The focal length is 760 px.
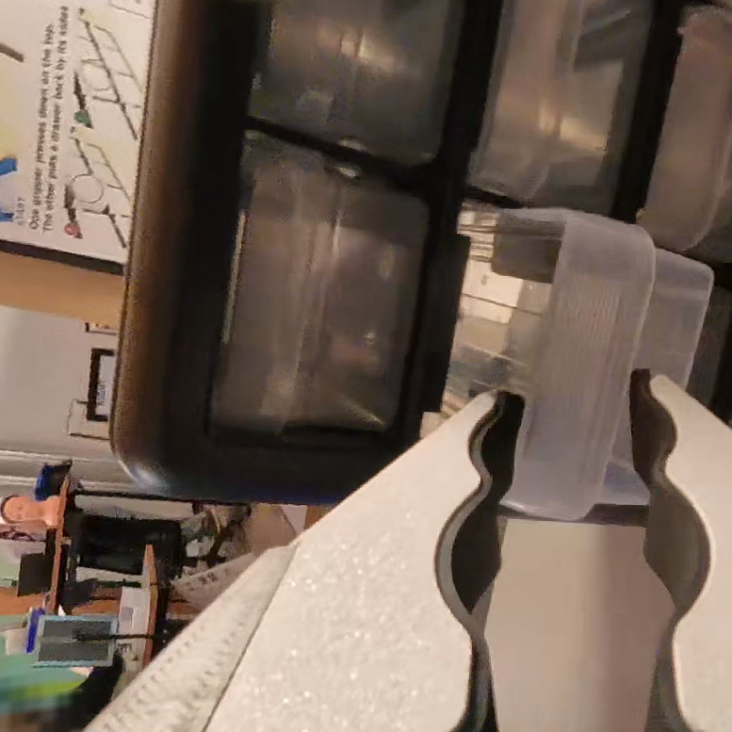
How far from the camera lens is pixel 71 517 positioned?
528.3cm

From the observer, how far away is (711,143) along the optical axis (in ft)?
0.596

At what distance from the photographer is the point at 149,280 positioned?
154mm

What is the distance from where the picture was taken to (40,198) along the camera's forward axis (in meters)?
0.529

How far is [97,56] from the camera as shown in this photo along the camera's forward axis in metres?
0.521

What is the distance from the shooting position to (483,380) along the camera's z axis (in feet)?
0.552
